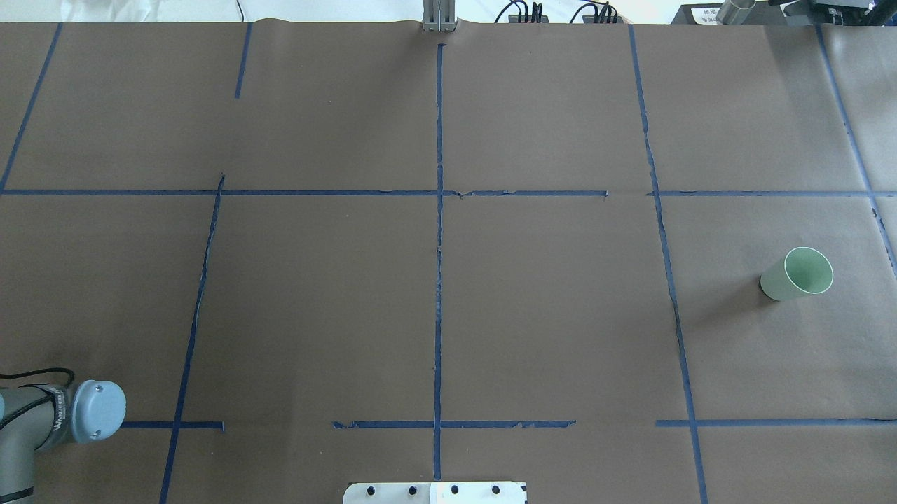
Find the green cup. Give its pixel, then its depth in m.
(804, 269), 0.806 m
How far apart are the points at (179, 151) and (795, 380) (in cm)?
115.0
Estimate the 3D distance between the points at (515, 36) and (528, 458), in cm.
81.5
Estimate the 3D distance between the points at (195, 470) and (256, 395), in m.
0.131
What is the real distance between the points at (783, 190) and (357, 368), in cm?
82.9
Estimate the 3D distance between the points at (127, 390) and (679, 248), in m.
0.938
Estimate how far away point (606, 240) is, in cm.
86.5
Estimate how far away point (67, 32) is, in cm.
102.5
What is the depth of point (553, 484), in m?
0.729
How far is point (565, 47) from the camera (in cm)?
102.3
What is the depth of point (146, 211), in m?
0.885
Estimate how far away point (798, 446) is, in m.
0.751
